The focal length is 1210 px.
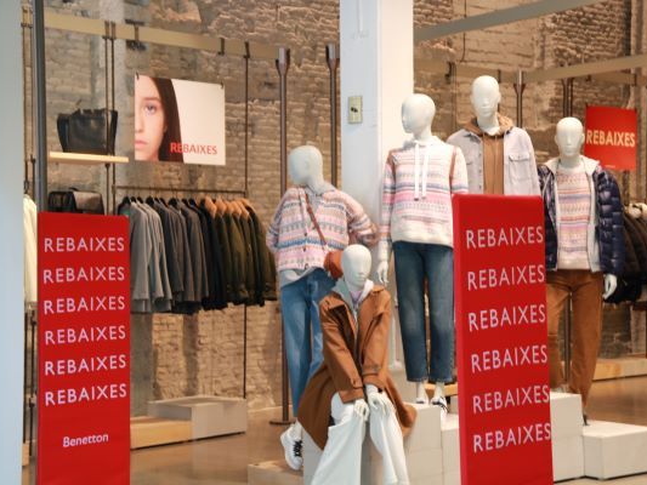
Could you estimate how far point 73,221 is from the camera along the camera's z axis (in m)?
5.07

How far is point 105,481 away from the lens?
506 cm

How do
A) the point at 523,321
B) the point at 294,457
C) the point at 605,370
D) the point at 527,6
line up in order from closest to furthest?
the point at 523,321
the point at 294,457
the point at 527,6
the point at 605,370

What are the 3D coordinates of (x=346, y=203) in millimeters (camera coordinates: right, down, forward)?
(122, -209, 6383)

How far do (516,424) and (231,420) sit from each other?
16.5ft

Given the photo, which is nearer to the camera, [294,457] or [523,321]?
[523,321]

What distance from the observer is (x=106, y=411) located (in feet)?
16.7

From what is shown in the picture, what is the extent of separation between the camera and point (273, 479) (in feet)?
20.6

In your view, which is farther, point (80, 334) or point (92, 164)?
point (92, 164)

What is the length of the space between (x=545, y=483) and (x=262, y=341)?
21.6 ft

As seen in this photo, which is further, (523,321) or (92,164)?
(92,164)

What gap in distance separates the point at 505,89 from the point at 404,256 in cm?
644

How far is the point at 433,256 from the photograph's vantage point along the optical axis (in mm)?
6272

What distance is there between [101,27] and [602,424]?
14.0ft

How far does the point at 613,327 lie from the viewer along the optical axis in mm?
13285

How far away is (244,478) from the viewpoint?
6.71 m

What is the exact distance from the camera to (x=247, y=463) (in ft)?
23.8

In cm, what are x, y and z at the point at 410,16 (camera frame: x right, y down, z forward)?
(48, -125, 668)

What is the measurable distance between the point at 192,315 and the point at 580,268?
394cm

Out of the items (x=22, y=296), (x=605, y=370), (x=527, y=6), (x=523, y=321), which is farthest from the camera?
(x=605, y=370)

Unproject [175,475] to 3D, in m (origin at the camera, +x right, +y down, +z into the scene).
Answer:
(-0.85, 1.34, 6.89)

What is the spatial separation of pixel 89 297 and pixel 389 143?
2119 millimetres

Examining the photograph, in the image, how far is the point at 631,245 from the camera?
11.2 m
